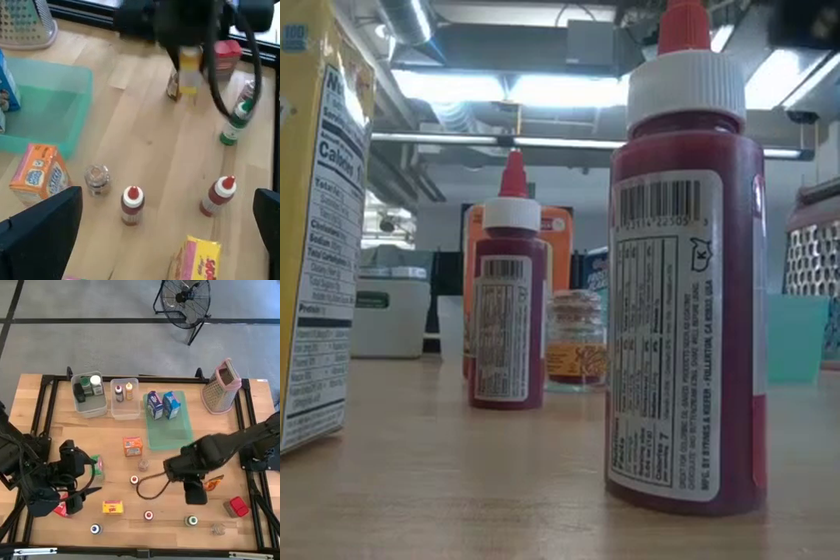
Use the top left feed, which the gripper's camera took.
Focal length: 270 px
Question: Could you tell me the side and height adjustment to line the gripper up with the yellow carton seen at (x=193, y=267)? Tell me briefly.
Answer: 1.8 inches right and 6.5 inches down, roughly.

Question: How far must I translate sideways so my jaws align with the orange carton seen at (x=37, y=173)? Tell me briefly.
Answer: Best guess: 5.7 inches left.

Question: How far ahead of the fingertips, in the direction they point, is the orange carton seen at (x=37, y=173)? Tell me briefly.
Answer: Still 8.6 inches.

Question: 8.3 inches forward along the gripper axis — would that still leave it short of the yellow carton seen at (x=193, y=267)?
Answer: no

